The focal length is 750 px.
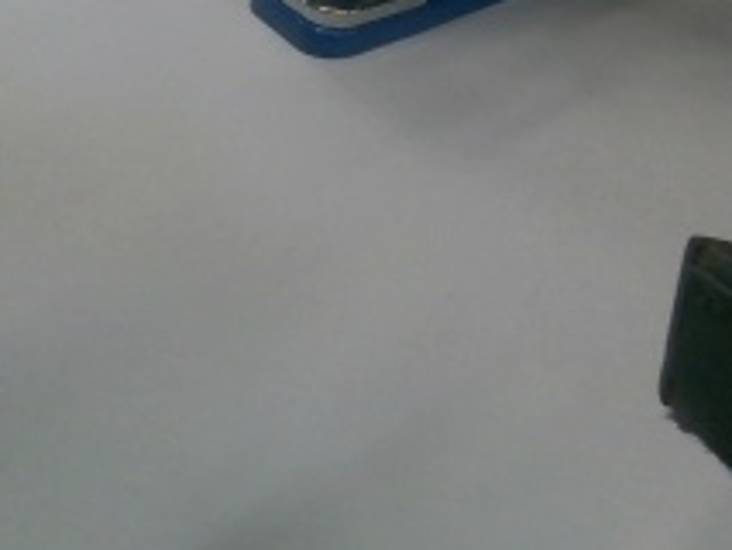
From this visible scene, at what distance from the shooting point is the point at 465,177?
0.768ft

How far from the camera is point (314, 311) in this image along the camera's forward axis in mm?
190

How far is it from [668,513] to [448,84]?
0.16m

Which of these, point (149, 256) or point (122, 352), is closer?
point (122, 352)

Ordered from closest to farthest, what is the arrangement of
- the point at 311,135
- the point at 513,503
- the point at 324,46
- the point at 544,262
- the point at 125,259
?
the point at 513,503 < the point at 125,259 < the point at 544,262 < the point at 311,135 < the point at 324,46

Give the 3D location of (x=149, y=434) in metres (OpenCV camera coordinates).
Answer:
(-0.048, 0.035, 0.161)

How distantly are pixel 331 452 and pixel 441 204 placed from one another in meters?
0.09

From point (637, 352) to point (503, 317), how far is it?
0.106 feet

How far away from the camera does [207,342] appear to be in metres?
0.18

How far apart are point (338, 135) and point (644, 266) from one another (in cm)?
9.6

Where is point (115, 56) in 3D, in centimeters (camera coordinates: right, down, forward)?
(-9.1, -7.9, 25.7)

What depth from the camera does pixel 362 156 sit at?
0.768 ft

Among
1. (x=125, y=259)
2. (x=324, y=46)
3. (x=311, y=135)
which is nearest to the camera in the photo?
(x=125, y=259)

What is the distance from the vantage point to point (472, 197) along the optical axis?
228 millimetres

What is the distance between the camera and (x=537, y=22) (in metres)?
0.30

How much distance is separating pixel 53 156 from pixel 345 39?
0.11m

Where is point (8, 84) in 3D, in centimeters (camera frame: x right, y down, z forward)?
(-12.3, -6.5, 23.8)

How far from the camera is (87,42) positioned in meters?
0.26

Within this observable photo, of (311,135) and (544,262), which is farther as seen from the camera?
(311,135)

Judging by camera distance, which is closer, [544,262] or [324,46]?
[544,262]

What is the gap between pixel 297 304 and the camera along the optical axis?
19.1 centimetres

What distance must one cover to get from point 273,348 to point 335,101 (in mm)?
105

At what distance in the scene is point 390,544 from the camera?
154 millimetres
